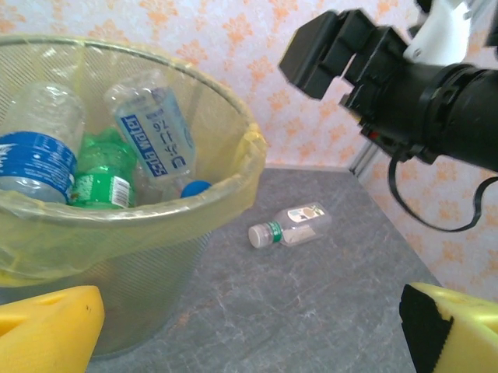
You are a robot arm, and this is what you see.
Query: If a robot cleared objects in order of distance from the camera, nearest first, would the stray bottle near (296, 225) be cleared before the green bottle near (104, 186)?
a) yes b) no
Result: b
Query: Pick true or false: the white cap near (260, 235) is to the right of the green bottle near (104, 186).
a) false b) true
Result: b
Query: Which image half, left or right, should the arm drop a lid in so it is on the other side from the part of the bin near (138, 252)?
a) left b) right
Result: b
Query: Does the white cap near (260, 235) need a smaller clear spot on the shelf than the stray bottle near (296, 225) before the robot sets it down?
a) yes b) no
Result: a
